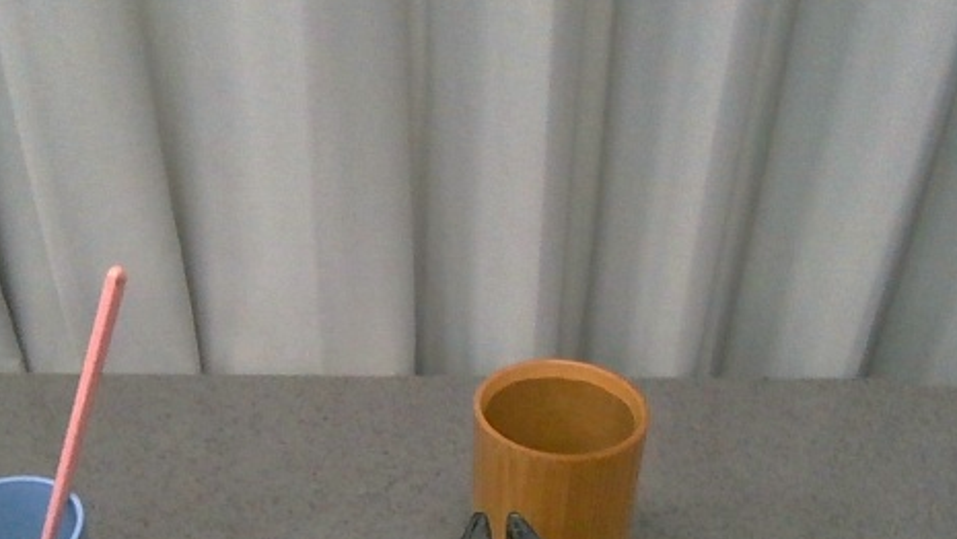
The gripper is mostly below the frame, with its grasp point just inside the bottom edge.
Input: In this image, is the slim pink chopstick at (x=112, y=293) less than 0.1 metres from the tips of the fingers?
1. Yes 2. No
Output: 2
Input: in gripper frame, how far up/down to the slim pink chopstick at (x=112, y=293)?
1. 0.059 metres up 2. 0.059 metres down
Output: 2
